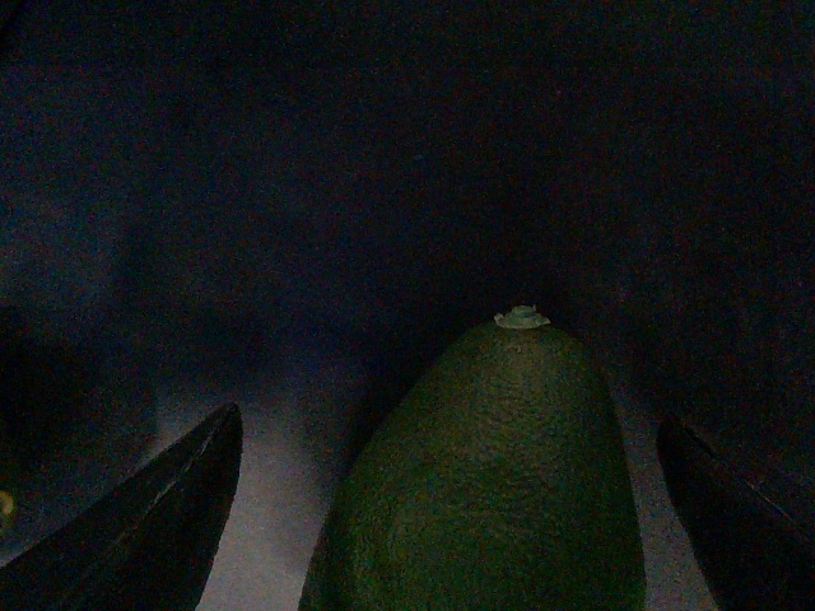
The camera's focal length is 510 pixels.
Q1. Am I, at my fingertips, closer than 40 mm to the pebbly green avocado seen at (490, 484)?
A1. Yes

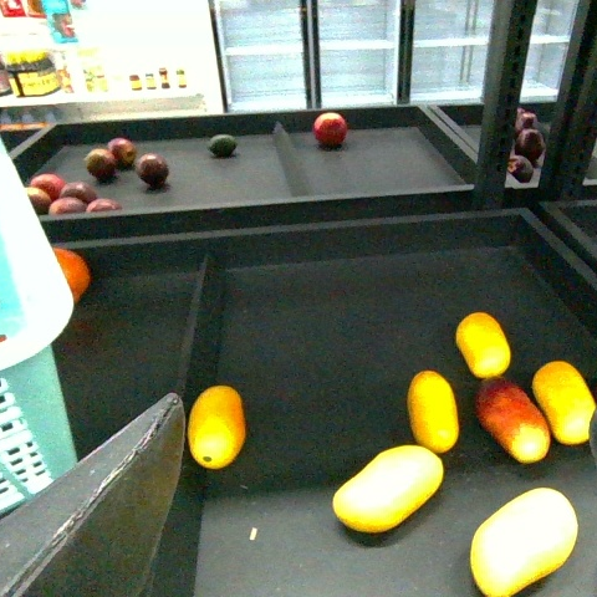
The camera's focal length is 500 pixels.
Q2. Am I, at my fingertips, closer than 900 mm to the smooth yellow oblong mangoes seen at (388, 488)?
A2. Yes

